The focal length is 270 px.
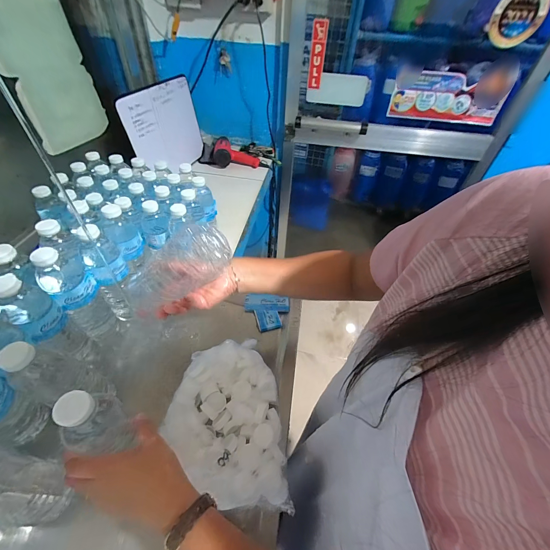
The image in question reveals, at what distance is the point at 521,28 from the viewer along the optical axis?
2.810 feet

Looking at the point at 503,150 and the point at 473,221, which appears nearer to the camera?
the point at 473,221

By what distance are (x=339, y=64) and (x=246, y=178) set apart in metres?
1.21

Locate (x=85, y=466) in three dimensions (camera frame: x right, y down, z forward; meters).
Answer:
(-0.204, 0.206, 0.286)

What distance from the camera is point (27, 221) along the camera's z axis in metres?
0.62

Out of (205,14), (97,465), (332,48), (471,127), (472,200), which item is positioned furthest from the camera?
(332,48)

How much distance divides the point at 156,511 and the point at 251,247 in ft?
4.75

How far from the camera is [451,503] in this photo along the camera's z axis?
16.0 centimetres

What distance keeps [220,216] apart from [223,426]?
0.95 metres

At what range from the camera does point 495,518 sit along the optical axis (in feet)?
0.46

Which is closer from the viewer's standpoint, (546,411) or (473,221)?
(546,411)

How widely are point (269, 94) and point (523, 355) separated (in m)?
1.24

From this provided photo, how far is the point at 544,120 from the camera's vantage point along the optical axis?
3.310 feet

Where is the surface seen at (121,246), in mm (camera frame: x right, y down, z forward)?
(-293, -54, 507)

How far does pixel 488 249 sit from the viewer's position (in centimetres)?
21.2

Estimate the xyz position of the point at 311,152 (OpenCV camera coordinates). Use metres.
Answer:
(0.277, -0.936, 2.030)

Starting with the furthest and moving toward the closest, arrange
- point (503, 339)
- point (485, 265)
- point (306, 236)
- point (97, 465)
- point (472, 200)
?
1. point (306, 236)
2. point (97, 465)
3. point (472, 200)
4. point (485, 265)
5. point (503, 339)

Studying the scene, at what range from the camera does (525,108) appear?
996 mm

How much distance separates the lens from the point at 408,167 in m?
2.11

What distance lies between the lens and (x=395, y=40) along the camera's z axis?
5.169 ft

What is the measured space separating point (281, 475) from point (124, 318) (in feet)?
1.39

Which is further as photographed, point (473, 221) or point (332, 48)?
point (332, 48)

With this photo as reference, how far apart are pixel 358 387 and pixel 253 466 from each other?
0.21m
